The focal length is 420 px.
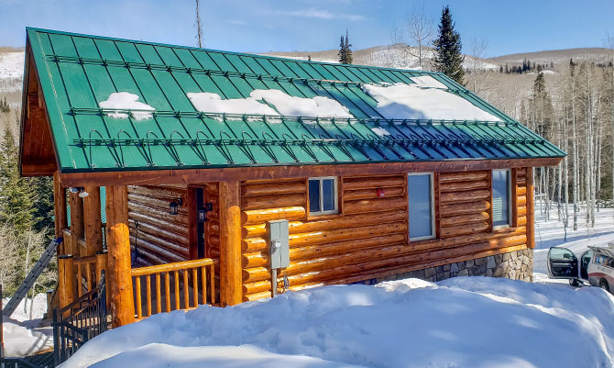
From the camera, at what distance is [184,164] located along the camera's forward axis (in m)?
6.07

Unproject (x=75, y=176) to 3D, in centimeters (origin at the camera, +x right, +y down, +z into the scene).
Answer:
(-296, -9, 538)

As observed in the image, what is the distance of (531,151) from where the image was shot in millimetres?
10078

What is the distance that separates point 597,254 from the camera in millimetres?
12094

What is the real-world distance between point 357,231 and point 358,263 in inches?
25.2

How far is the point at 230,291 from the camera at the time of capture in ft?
22.1

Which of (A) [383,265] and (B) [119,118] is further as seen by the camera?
(A) [383,265]

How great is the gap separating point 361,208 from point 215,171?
10.7 feet

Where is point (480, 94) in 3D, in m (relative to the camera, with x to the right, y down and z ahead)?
(13.98, -7.16, 33.81)

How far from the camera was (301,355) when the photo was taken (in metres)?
3.94

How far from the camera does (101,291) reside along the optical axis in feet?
20.5

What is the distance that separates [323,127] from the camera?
8.15 metres

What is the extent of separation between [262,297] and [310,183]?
2.26 meters

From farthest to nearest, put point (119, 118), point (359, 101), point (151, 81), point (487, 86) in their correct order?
point (487, 86), point (359, 101), point (151, 81), point (119, 118)

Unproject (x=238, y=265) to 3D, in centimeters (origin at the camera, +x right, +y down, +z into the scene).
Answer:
(-111, 133, 684)

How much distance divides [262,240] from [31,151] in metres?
7.58

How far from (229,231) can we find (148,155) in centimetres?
171

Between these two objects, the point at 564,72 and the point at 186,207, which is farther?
the point at 564,72

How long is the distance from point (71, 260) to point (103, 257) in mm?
953

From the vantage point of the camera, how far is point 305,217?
304 inches

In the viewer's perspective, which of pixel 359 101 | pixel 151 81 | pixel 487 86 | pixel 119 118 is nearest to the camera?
pixel 119 118

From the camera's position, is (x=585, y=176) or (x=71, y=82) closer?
(x=71, y=82)

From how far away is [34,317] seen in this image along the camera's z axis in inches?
826
